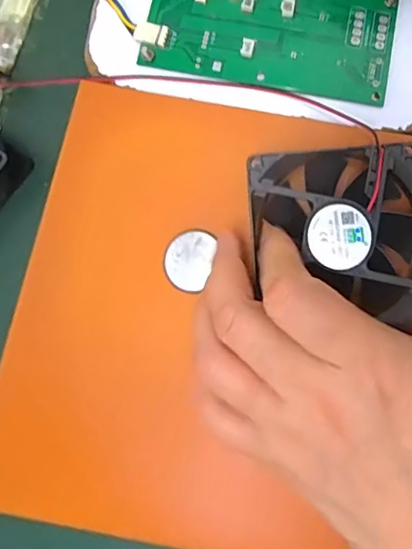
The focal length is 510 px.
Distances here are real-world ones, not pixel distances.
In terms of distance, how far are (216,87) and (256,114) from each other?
2.6 centimetres

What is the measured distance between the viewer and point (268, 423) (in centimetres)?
20.9

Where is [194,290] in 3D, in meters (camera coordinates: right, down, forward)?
(-0.003, 0.004, 0.263)

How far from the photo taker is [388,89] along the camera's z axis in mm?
245

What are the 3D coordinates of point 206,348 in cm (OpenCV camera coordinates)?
(0.3, 2.4, 21.2)

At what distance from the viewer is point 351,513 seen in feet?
0.686

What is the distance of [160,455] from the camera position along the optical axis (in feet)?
0.915

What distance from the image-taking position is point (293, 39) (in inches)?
9.85

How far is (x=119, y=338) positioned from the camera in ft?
0.930

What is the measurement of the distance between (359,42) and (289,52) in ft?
0.127

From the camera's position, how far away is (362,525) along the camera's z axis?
0.208 metres

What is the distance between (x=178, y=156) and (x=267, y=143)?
4.8cm

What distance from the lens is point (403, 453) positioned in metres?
0.194

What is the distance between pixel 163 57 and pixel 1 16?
0.349 feet

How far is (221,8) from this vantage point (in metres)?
0.255

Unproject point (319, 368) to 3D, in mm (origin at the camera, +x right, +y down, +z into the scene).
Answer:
(42, 31, 196)

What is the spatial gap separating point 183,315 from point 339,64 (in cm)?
15.3
